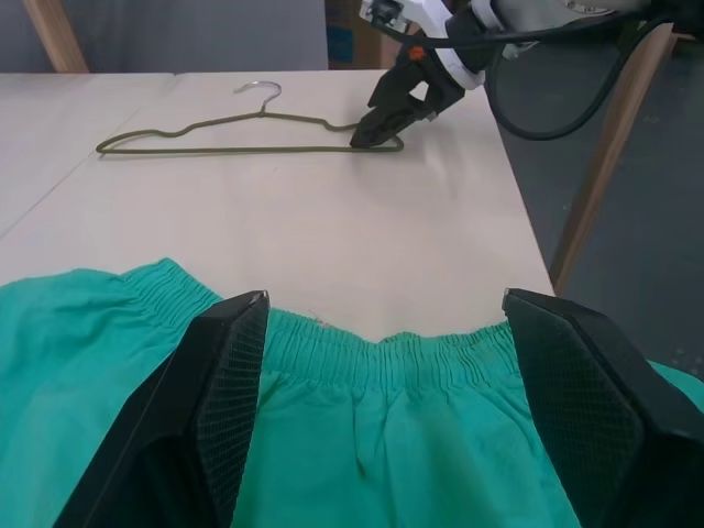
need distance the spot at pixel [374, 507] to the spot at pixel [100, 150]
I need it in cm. Looks like 41.7 cm.
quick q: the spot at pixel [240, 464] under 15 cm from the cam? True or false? True
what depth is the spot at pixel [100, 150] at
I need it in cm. Roughly 42.0 cm.
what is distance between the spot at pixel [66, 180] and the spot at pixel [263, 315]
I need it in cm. Looks like 37.9 cm.
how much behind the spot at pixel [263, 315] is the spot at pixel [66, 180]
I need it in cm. The spot at pixel [66, 180] is 28.2 cm farther back.
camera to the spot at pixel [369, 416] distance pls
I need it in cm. Somewhere near 18.4 cm.
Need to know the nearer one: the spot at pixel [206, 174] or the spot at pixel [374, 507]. The spot at pixel [374, 507] is the nearer one.
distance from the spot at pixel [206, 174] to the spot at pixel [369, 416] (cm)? About 27.4 cm.
